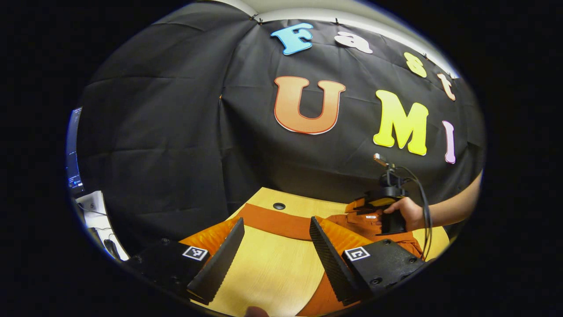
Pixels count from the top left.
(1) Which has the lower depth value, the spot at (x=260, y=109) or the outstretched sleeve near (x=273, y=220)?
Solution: The outstretched sleeve near (x=273, y=220)
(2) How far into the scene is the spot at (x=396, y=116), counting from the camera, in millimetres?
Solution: 464 millimetres
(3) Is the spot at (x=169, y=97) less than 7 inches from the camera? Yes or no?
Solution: No
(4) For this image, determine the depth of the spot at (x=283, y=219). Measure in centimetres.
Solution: 48.0 centimetres
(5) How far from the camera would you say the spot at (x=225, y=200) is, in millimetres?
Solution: 759 millimetres
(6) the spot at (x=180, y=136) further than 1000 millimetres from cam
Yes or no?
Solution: No
